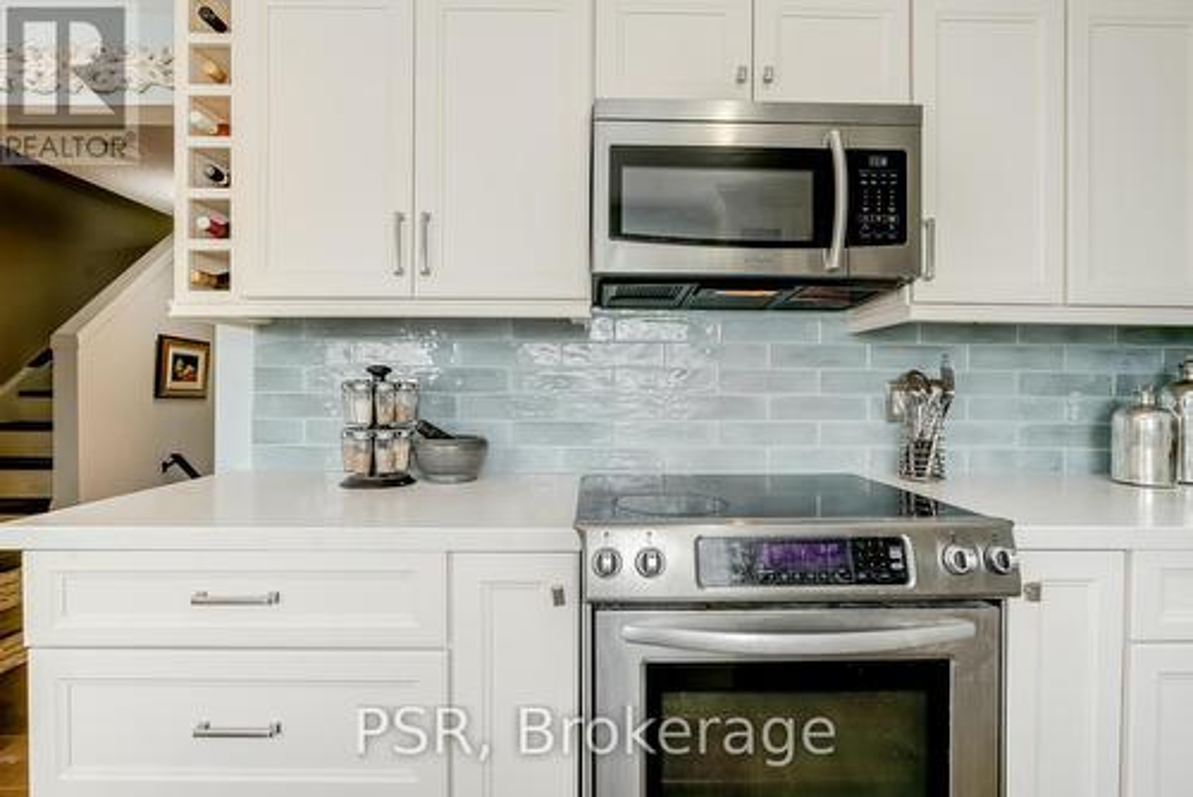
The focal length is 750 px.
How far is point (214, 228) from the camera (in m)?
1.806
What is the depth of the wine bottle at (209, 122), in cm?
181.1
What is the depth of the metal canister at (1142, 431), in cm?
188.0
